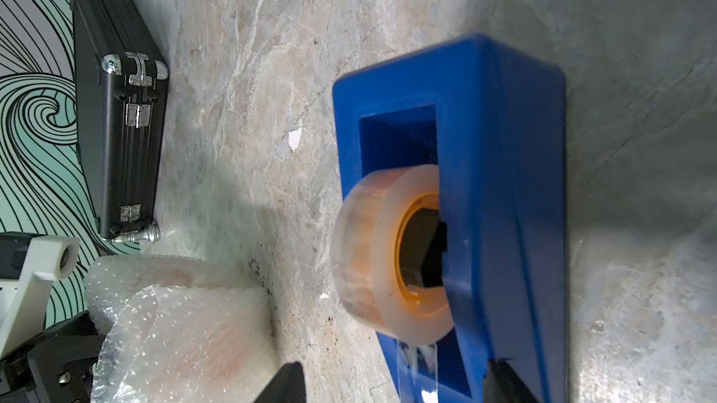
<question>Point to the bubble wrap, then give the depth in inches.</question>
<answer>(171, 305), 8.3 inches</answer>
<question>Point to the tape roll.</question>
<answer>(365, 249)</answer>
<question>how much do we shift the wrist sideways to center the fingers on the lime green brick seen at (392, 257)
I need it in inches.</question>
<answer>I don't see the lime green brick anywhere in the frame.</answer>
